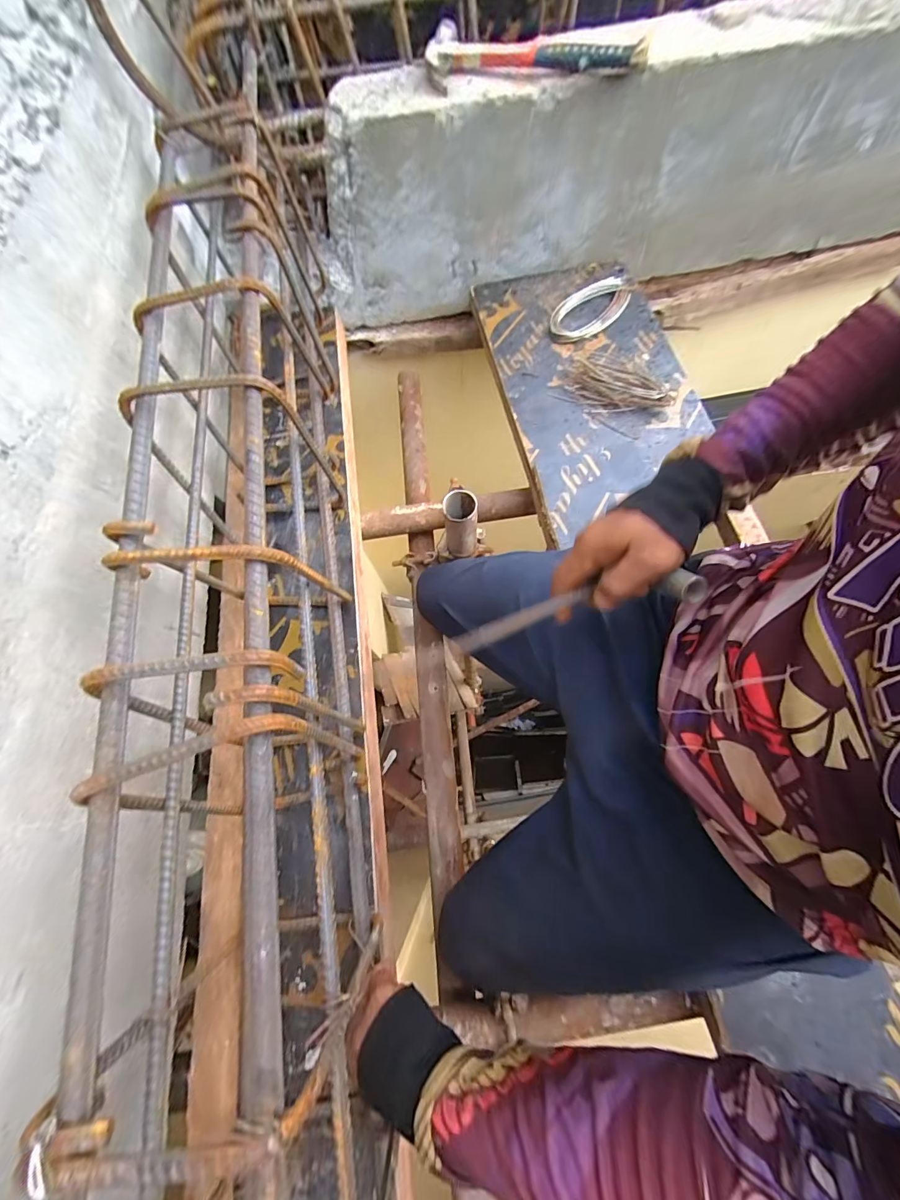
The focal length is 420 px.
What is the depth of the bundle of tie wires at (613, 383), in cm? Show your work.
Edge pixels: (564, 373), (673, 403)
Real span ~ 18.6 cm
Span in pixels = sqrt((673 - 564)**2 + (403 - 373)**2) = 113 px
Distance = focal length * real span / span in pixels = 420 * 18.6 / 113 = 69.1 cm
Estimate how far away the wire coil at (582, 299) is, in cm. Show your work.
Edge pixels: (550, 335), (632, 287)
Real span ~ 17.0 cm
Span in pixels = sqrt((632 - 550)**2 + (335 - 287)**2) = 95 px
Distance = focal length * real span / span in pixels = 420 * 17.0 / 95 = 75.2 cm
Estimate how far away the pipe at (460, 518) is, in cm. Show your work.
Edge pixels: (458, 487), (464, 557)
Real span ~ 10.5 cm
Span in pixels = sqrt((464 - 458)**2 + (557 - 487)**2) = 70 px
Distance = focal length * real span / span in pixels = 420 * 10.5 / 70 = 63.0 cm
